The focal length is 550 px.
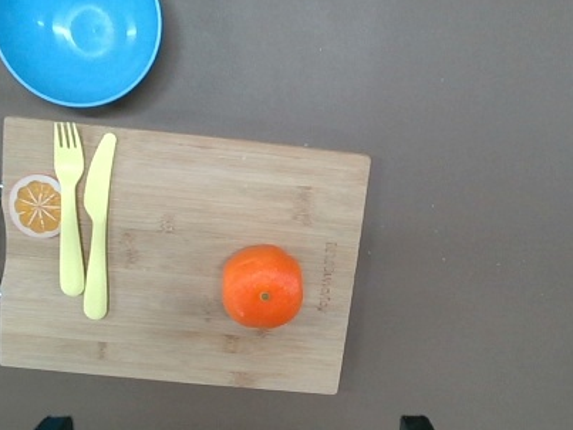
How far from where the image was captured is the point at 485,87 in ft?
1.693

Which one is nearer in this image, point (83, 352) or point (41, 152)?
point (41, 152)

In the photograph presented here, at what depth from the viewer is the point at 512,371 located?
568 mm

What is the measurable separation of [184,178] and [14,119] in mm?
157

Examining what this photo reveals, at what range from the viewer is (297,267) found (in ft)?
1.586

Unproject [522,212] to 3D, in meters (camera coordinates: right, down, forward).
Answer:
(0.229, -0.003, 0.540)

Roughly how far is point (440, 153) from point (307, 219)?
0.140 metres

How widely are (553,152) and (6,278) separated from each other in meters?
0.530

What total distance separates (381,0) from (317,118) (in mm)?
119

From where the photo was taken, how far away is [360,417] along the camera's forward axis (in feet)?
1.855

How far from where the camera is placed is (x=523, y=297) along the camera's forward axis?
21.86 inches

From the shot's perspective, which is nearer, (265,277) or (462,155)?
(265,277)

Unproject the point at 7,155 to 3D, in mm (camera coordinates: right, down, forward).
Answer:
(-248, -53, 483)

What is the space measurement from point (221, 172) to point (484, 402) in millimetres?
360

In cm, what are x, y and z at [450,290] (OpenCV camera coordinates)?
(16.2, 7.5, 54.8)

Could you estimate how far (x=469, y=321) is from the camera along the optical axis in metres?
0.556

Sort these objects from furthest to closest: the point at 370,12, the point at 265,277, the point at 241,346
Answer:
the point at 241,346 > the point at 370,12 > the point at 265,277

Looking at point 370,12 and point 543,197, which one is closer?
point 370,12

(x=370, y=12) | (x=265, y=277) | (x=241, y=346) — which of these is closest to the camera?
(x=265, y=277)

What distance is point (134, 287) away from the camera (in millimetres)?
513

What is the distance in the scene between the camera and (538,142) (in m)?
0.529

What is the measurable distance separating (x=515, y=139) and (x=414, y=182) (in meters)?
0.104

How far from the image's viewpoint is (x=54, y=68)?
0.462 meters
